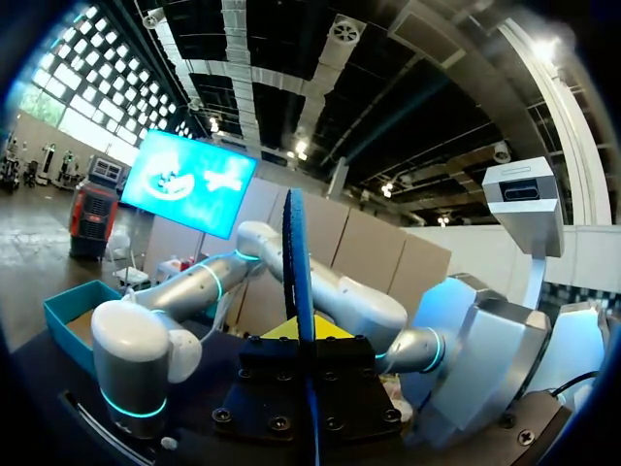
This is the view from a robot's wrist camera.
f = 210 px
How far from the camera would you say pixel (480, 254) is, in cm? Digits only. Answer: 193
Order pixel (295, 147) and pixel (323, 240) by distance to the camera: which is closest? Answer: pixel (323, 240)
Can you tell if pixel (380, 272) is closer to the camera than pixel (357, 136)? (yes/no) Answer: yes
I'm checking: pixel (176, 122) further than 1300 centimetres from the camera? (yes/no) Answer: no
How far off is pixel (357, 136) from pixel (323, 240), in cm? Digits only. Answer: 581
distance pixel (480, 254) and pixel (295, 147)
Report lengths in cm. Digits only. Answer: 769
